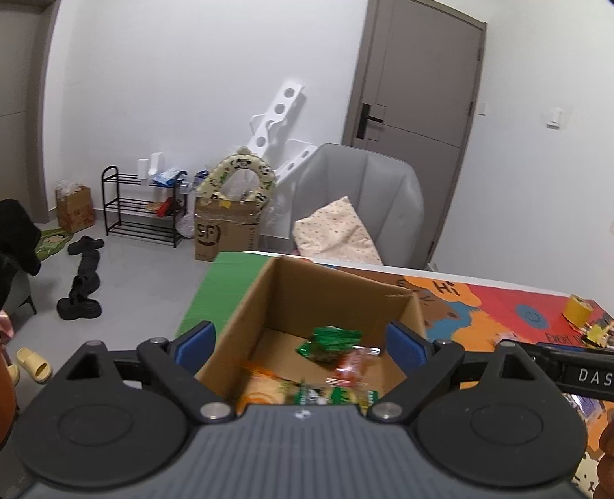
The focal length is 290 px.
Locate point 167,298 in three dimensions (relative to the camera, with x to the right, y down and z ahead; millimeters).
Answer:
(-727, 256, 1405)

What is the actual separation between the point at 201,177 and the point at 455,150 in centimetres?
164.4

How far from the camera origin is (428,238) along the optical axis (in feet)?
6.71

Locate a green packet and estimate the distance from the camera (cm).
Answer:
(328,340), 28.0 cm

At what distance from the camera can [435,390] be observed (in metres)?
0.07

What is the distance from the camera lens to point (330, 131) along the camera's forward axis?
174.1 cm

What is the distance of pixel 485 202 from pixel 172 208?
1.95m

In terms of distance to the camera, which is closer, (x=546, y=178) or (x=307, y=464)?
(x=307, y=464)

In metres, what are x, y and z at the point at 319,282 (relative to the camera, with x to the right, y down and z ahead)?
(0.013, 0.033, 0.302)

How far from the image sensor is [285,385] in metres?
0.24

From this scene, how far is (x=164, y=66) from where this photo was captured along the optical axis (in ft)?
4.96

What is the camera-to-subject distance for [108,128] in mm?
1663

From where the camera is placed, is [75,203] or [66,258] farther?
[75,203]

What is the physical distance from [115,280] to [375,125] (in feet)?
5.99

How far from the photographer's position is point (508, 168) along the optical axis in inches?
50.57

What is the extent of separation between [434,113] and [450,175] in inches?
17.49

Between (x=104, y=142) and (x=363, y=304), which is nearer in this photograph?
(x=363, y=304)

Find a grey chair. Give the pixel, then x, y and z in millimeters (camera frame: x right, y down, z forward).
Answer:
[360,204], at (194, -164, 1063)

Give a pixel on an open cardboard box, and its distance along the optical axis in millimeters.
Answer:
(328, 302), 307 millimeters

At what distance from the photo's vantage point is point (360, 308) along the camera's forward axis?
302 mm

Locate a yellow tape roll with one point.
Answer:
(576, 309)
